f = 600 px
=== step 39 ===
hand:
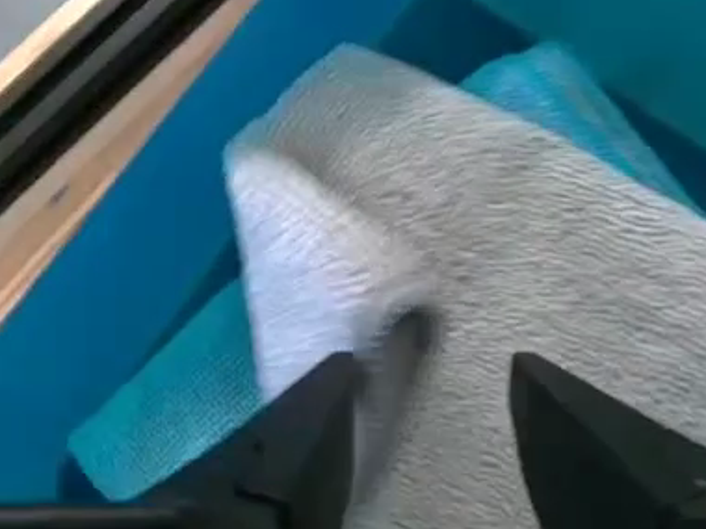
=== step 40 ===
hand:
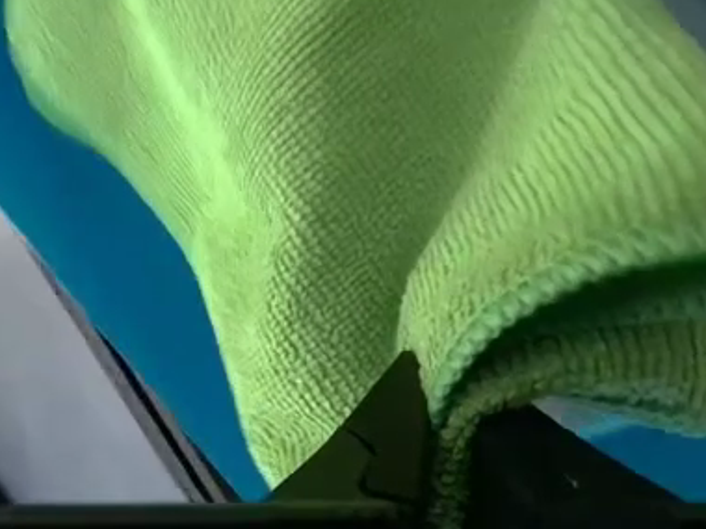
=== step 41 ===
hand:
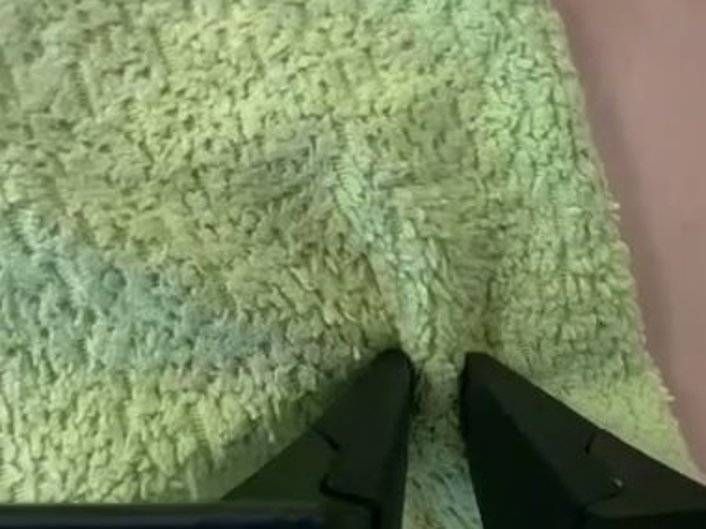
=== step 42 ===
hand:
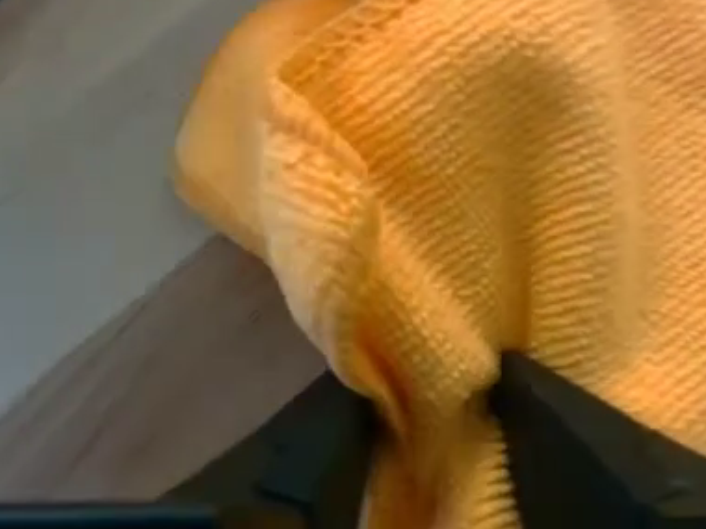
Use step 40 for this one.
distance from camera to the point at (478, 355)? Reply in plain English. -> It's roughly 0.086 m from the lens.
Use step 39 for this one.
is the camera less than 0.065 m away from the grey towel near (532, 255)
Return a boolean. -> false
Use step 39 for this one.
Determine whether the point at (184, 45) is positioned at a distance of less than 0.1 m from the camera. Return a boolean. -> false
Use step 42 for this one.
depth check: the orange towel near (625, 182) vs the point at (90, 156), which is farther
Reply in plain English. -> The point at (90, 156) is the farther one.
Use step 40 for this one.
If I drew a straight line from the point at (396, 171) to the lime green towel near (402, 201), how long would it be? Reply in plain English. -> That's roughly 0.007 m.
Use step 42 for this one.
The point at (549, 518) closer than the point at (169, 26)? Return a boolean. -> true
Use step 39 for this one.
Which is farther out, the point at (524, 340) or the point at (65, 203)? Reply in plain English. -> The more distant is the point at (65, 203).
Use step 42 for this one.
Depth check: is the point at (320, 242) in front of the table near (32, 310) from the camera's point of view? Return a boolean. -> true
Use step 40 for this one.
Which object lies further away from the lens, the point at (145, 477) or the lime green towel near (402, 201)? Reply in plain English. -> The point at (145, 477) is further.
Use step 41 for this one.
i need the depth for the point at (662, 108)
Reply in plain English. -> About 0.109 m.
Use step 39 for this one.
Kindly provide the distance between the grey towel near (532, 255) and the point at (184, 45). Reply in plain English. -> Just about 0.141 m.
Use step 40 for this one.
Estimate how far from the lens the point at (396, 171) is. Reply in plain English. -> It's about 0.140 m away.
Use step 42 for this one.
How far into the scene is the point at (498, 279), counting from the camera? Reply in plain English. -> It's 0.098 m away.
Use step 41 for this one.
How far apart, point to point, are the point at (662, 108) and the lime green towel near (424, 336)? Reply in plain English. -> About 0.063 m, straight-line.
